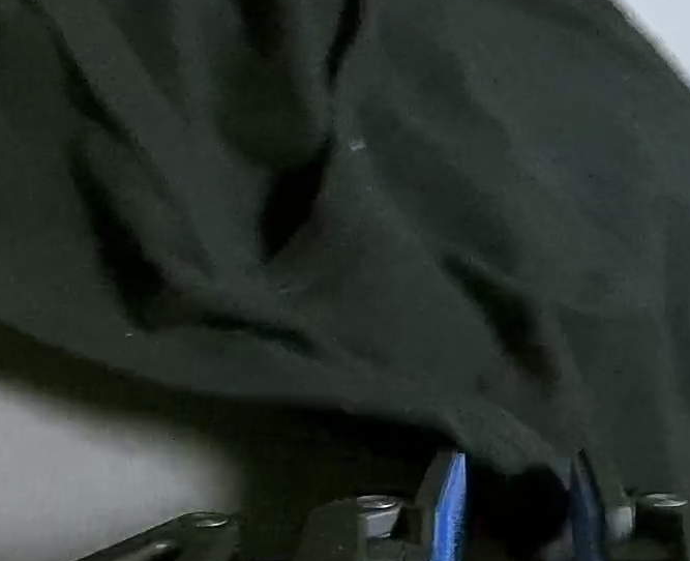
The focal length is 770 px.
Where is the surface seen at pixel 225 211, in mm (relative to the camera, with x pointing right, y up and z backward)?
(-29, 16, -186)

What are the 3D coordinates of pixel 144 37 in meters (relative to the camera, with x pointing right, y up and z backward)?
(-0.053, 0.060, -0.188)

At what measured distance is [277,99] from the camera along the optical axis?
20.8cm

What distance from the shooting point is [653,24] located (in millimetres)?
445

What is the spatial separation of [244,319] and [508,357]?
8.5cm

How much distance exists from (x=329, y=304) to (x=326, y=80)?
0.082 meters

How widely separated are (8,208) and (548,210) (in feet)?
0.582

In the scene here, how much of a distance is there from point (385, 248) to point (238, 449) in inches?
2.40

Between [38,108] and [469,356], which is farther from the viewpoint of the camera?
[469,356]

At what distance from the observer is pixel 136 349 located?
0.154 m

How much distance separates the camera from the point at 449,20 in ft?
0.910

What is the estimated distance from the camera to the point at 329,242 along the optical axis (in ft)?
0.628

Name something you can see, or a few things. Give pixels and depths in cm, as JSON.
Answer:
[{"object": "black T-shirt", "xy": [338, 100], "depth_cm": 22.8}]

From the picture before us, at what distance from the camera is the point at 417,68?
0.259 metres

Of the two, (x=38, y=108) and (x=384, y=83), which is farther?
(x=384, y=83)

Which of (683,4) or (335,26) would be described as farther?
(683,4)

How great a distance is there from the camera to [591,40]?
347mm

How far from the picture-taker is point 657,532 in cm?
9.9
